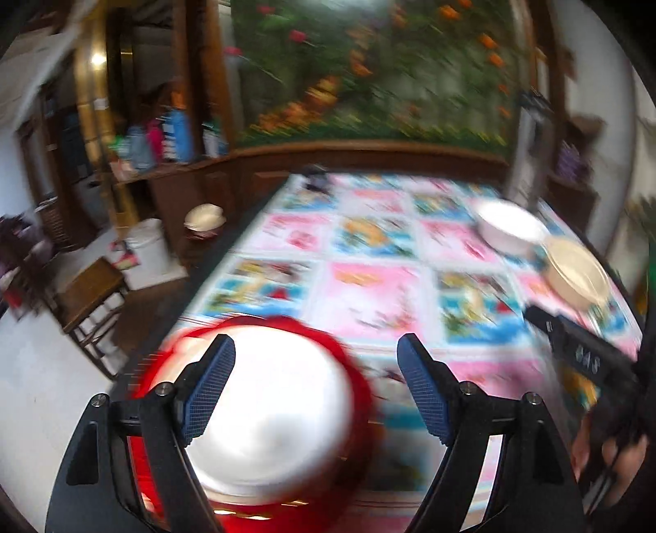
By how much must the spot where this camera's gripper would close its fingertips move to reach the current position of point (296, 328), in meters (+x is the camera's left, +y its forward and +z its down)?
(0.015, 0.068, 0.013)

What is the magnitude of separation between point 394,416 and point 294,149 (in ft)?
4.218

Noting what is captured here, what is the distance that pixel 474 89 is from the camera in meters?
0.897

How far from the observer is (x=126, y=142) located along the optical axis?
1.169 meters

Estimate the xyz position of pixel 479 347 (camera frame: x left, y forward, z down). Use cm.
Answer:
(-17.2, 21.5, 8.3)

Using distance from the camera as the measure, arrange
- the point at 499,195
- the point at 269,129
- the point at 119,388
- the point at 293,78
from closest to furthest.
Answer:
the point at 119,388, the point at 499,195, the point at 293,78, the point at 269,129

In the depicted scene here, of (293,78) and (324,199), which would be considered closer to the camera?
(324,199)

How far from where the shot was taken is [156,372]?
17.2 centimetres

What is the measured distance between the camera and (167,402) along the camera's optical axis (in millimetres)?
62

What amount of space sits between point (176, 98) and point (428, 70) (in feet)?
5.034

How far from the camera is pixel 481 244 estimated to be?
36.0 centimetres

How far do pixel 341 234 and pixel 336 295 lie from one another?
0.469 ft

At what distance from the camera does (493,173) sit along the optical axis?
105.9 centimetres

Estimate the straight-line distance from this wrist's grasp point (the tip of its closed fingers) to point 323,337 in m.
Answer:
0.065

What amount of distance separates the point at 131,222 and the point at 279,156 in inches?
53.10

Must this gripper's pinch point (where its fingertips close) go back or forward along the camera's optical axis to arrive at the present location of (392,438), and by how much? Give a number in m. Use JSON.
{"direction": "forward", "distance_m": 0.031}

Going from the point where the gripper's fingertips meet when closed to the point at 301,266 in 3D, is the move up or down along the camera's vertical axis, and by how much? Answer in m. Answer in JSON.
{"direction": "up", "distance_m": 0.037}

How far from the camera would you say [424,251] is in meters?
0.357

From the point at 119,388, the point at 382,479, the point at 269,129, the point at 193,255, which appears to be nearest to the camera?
the point at 382,479

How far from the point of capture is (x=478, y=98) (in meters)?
0.921

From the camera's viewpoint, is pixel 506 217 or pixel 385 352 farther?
pixel 506 217

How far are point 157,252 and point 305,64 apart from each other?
5.069 ft

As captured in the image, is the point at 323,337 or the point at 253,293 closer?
the point at 323,337

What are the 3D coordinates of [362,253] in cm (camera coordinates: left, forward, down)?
(-6.9, 36.5, -2.2)

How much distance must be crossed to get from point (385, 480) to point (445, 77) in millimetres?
1526

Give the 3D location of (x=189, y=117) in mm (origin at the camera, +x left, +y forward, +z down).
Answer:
(742, 1167, -892)

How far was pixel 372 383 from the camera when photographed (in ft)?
0.673
